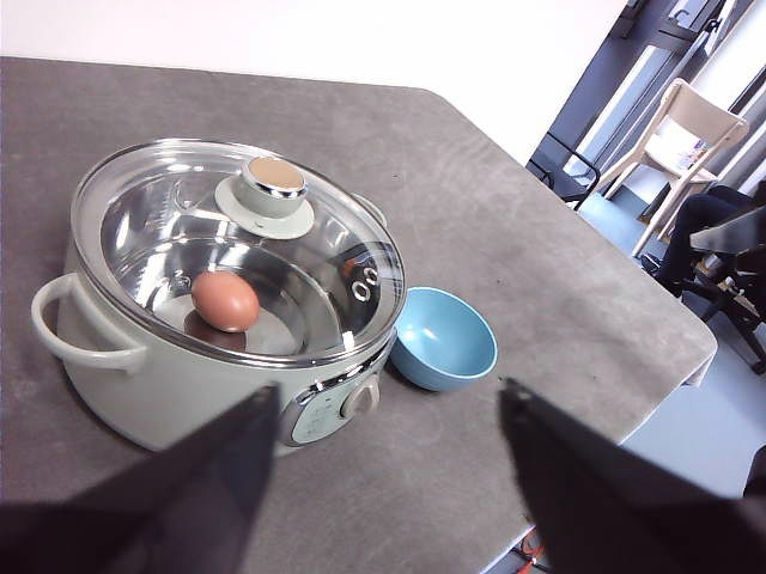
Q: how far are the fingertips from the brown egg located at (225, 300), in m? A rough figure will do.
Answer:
0.31 m
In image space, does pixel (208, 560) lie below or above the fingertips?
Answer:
below
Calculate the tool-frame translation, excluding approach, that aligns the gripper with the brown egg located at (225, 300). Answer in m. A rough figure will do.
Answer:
left: 0.13 m and down: 0.08 m
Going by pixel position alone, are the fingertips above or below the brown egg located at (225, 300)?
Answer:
below
